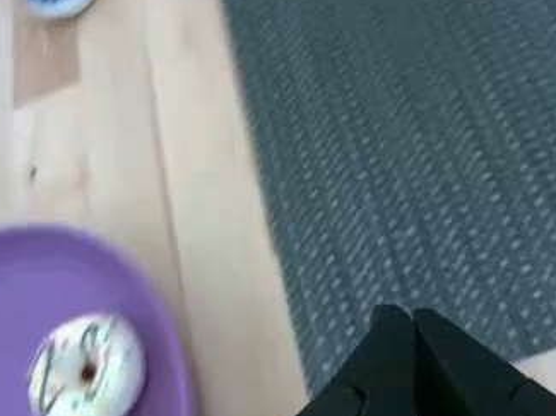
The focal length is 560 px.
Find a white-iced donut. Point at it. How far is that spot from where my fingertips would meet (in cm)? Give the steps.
Where the fingertips would meet: pixel (417, 328), depth: about 10.9 cm
White-iced donut: pixel (88, 372), depth: about 21.6 cm
Forward = object depth - fingertip depth = 21.6 - 10.9 = 10.7 cm
Right of the fingertips: about -11.8 cm
Down from the fingertips: about 3.6 cm
Distance = sqrt(forward^2 + right^2 + down^2) = sqrt(10.7^2 + (-11.8)^2 + 3.6^2) = 16.3 cm
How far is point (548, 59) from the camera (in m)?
0.233
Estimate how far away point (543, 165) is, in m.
0.216
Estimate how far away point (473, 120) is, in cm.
23.1
